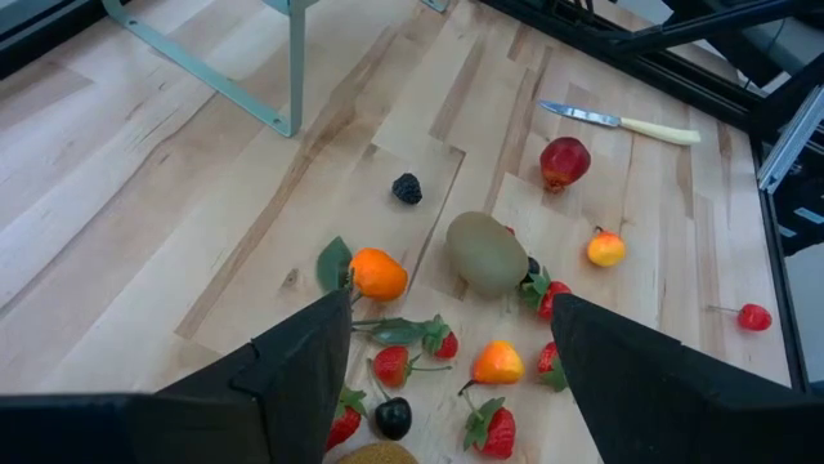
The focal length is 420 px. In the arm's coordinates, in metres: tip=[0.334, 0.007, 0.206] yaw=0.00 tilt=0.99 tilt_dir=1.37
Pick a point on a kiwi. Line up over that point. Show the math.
Kiwi: pixel (487, 255)
Where the gripper would land: (347, 431)
Error right in the picture ≈ 0.089 m
Error up in the picture ≈ 0.121 m
Picture right, in the arm's axes = (cos(yaw), sin(yaw)) = (cos(0.00), sin(0.00)) = (1.000, 0.000)
Picture up, in the arm's axes = (-sin(yaw), cos(yaw)) = (0.000, 1.000)
Move = error right · picture right + error up · picture up = 0.089 · (1.000, 0.000) + 0.121 · (0.000, 1.000) = (0.089, 0.121) m
Goal = tip + move = (0.334, 0.007) + (0.089, 0.121) = (0.423, 0.128) m
Distance to move = √(0.089² + 0.121²) = 0.150 m
Lined up before the move (within 0.02 m)? 0.150 ≥ 0.02, so no
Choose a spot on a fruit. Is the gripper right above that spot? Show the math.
Fruit: pixel (564, 155)
Where the gripper would land: (347, 431)
Error right in the picture ≈ 0.182 m
Error up in the picture ≈ 0.249 m
Picture right, in the arm's axes = (cos(yaw), sin(yaw)) = (cos(0.00), sin(0.00)) = (1.000, 0.000)
Picture up, in the arm's axes = (-sin(yaw), cos(yaw)) = (0.000, 1.000)
Move = error right · picture right + error up · picture up = 0.182 · (1.000, 0.000) + 0.249 · (0.000, 1.000) = (0.182, 0.249) m
Goal = tip + move = (0.334, 0.007) + (0.182, 0.249) = (0.516, 0.256) m
Distance to move = √(0.182² + 0.249²) = 0.308 m
Lined up (within 0.02 m)? 0.308 ≥ 0.02, so no
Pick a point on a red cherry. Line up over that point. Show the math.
Red cherry: pixel (753, 316)
Where the gripper would land: (347, 431)
Error right in the picture ≈ 0.373 m
Error up in the picture ≈ 0.115 m
Picture right, in the arm's axes = (cos(yaw), sin(yaw)) = (cos(0.00), sin(0.00)) = (1.000, 0.000)
Picture up, in the arm's axes = (-sin(yaw), cos(yaw)) = (0.000, 1.000)
Move = error right · picture right + error up · picture up = 0.373 · (1.000, 0.000) + 0.115 · (0.000, 1.000) = (0.373, 0.115) m
Goal = tip + move = (0.334, 0.007) + (0.373, 0.115) = (0.707, 0.122) m
Distance to move = √(0.373² + 0.115²) = 0.390 m
Lined up before the move (within 0.02 m)? 0.390 ≥ 0.02, so no
